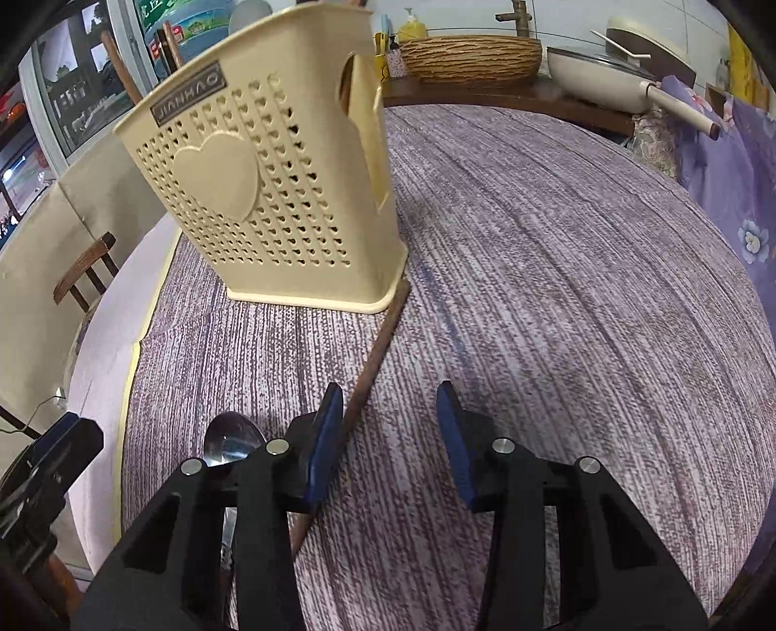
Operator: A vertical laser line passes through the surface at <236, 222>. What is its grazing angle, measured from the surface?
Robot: 7°
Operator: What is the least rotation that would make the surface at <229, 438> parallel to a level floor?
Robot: 5°
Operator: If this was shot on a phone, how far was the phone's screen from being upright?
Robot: 52°
